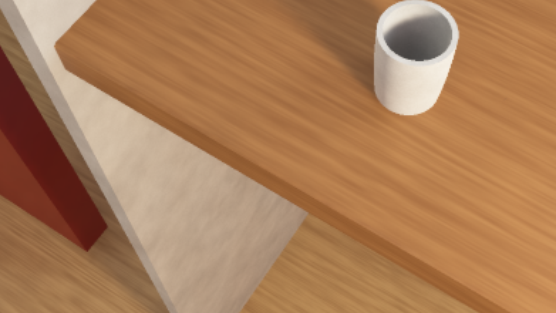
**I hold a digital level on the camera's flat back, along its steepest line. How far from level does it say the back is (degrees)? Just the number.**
28

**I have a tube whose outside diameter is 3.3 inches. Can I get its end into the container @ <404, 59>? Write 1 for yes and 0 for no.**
0

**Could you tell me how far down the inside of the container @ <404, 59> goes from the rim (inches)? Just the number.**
2.2

